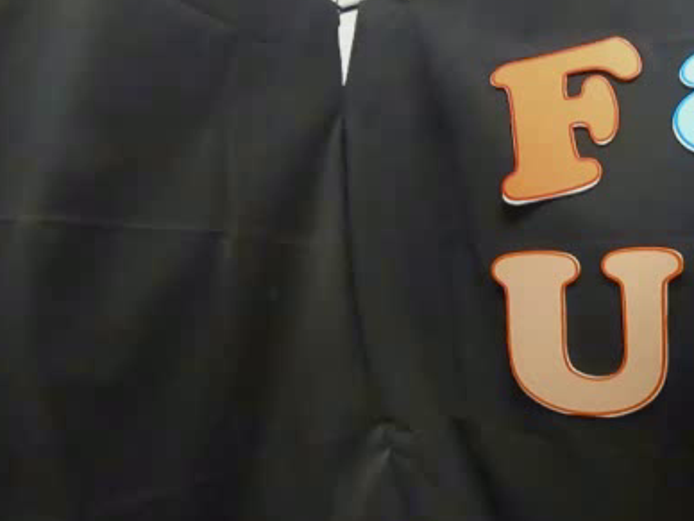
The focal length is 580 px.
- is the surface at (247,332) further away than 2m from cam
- No.
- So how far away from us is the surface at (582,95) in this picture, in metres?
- Approximately 0.946m.
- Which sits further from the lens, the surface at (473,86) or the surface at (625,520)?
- The surface at (473,86).
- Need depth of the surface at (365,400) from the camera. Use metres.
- Approximately 1.136m.
